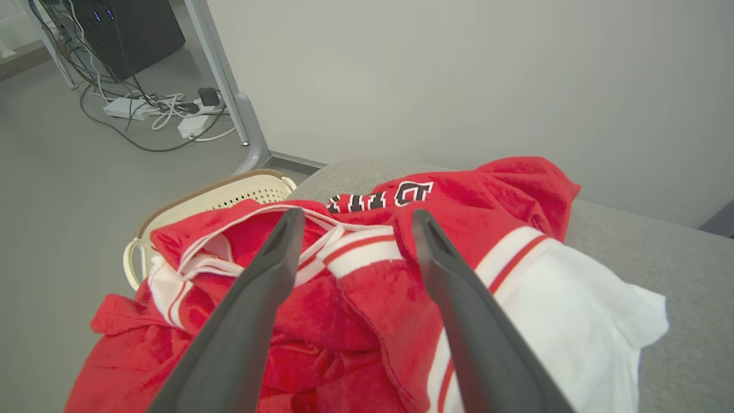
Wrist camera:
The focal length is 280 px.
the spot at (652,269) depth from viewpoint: 20 cm
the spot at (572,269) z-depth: 16 cm
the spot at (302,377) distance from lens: 14 cm
